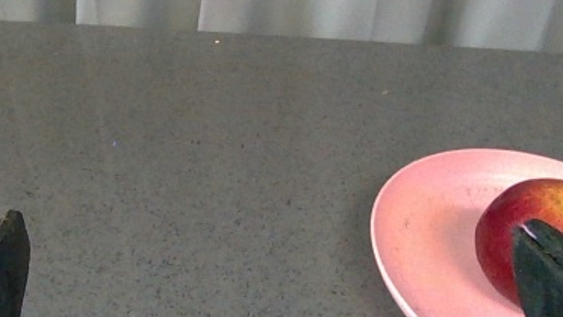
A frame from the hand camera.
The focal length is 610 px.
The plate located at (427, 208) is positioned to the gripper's right.
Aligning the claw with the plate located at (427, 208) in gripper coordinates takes 16 cm right and 22 cm down.
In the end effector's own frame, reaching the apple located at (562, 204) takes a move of 20 cm right, 16 cm down and 20 cm forward.
